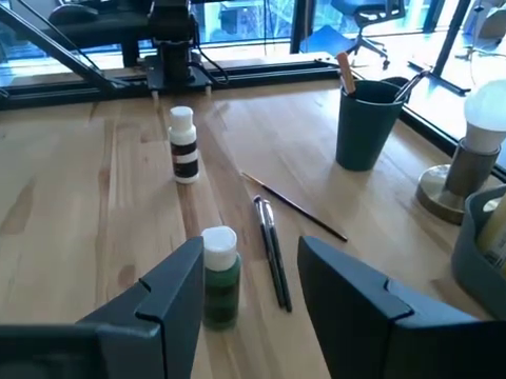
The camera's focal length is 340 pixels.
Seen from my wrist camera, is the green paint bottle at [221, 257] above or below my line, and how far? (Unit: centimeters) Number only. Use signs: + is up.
-7

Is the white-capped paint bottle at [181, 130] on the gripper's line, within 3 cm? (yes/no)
no

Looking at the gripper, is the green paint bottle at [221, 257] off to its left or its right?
left

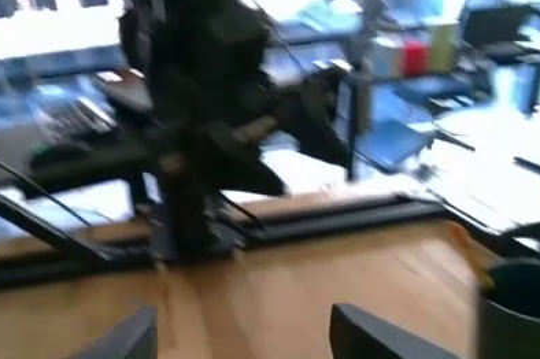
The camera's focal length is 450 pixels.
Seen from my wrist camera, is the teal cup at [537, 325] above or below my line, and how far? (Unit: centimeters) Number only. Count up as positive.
-9

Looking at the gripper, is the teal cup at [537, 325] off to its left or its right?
right

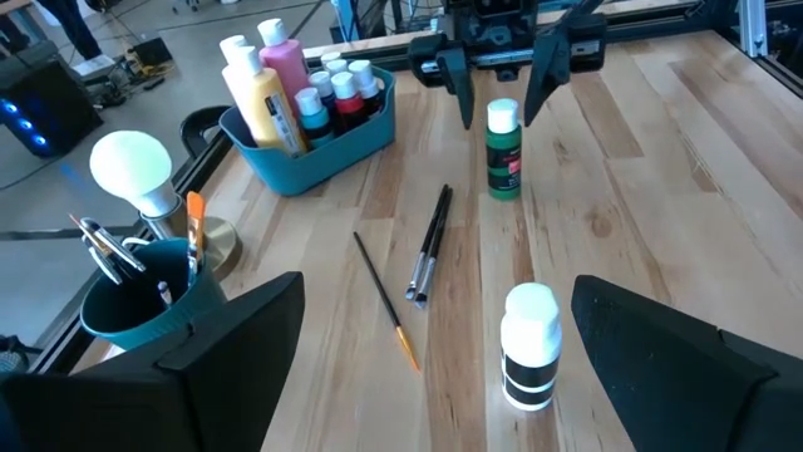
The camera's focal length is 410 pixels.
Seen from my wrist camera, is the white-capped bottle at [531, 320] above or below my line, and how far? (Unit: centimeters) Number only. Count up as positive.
-6

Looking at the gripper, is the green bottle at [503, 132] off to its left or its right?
right

